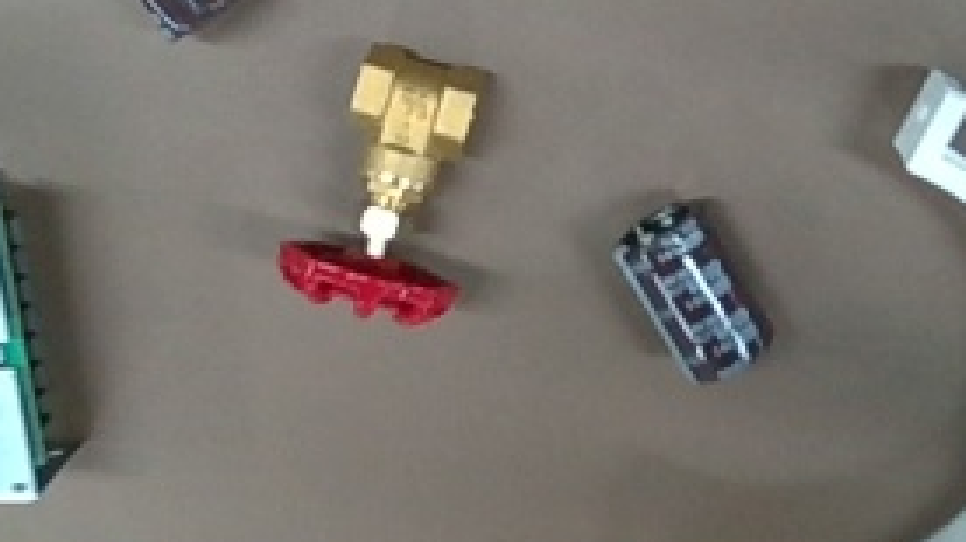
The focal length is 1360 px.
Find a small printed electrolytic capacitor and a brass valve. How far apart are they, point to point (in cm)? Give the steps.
Small printed electrolytic capacitor: at (673, 257), depth ≈ 38.4 cm
Brass valve: at (414, 106), depth ≈ 38.2 cm
Offset across the image ≈ 8.4 cm
Depth offset = 38.4 − 38.2 = 0.2 cm
Total distance = √(offset across the image² + depth offset²) = √(8.4² + 0.2²) = 8.4 cm
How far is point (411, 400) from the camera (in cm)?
43.4
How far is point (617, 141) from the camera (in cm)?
40.4
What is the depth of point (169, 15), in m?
0.375
